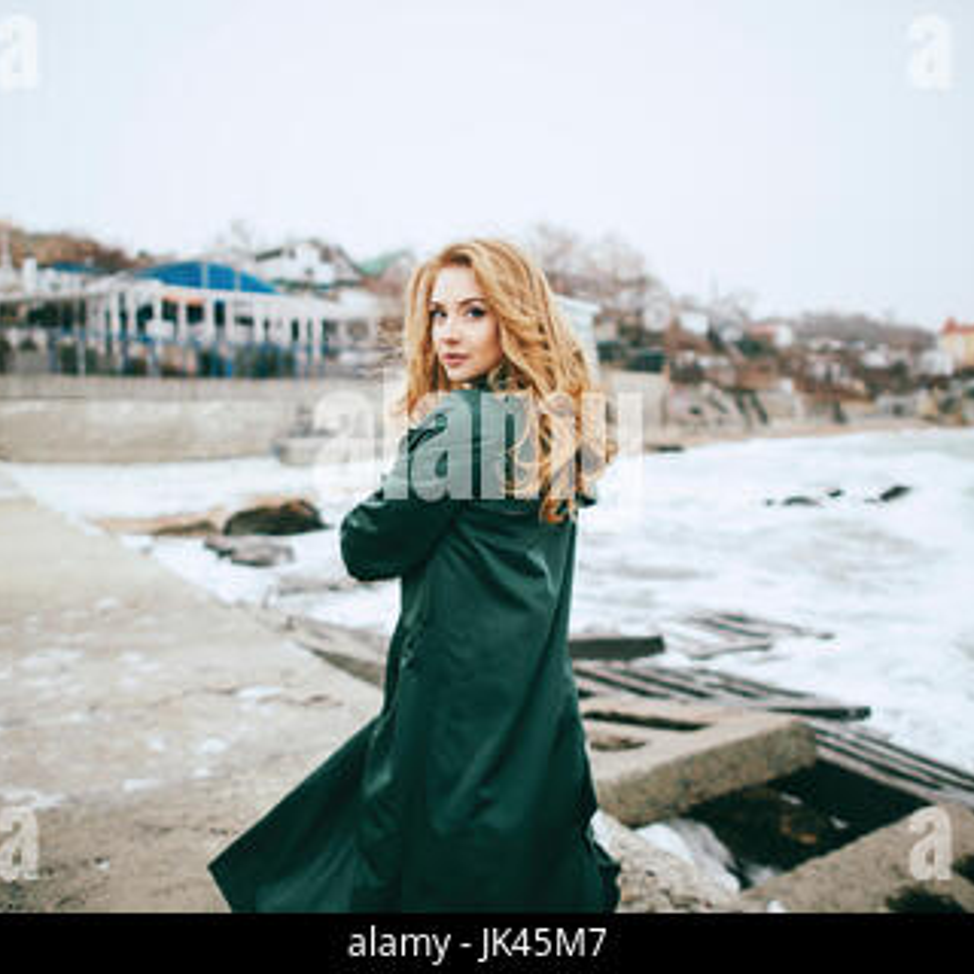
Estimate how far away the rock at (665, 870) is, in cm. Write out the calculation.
Opposite edges: (593, 826), (740, 907)
True span: about 45.6 cm
Span in pixels = sqrt((740 - 593)^2 + (907 - 826)^2) = 168 px
Focal length: about 710 px
Distance from the camera = focal length * true span / span in pixels = 710 * 45.6 / 168 = 192.7 cm
